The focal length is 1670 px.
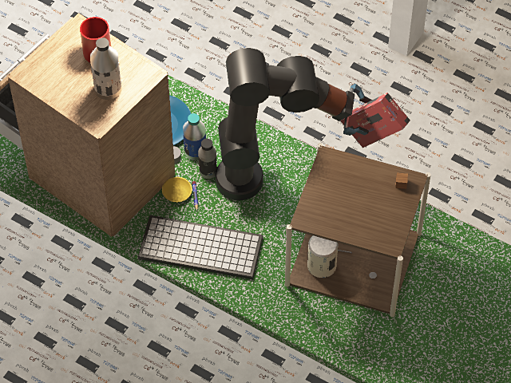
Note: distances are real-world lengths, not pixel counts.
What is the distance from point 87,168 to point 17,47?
4.974 feet

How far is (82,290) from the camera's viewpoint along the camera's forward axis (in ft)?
16.442

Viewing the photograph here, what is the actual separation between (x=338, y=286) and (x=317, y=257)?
0.119 m

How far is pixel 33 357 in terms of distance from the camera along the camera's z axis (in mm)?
4887

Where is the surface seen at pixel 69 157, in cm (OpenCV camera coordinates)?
(-46.2, -8.4, 413.3)

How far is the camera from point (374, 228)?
3.997 meters

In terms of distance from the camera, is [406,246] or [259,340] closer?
[406,246]

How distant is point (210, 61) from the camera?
5482mm

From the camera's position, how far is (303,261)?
4.260 meters

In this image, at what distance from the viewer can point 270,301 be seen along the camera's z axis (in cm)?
420.7

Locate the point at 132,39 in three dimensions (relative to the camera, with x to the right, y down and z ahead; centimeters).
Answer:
(-40.9, -50.5, 553.1)

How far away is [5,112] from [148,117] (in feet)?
1.320

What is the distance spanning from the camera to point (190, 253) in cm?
426.4

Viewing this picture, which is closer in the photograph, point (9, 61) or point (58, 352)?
point (58, 352)

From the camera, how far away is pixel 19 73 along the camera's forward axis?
4.044m

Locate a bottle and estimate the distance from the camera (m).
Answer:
(207,159), 4.332 m

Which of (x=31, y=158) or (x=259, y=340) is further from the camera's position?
(x=259, y=340)

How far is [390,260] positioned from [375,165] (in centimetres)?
29.5
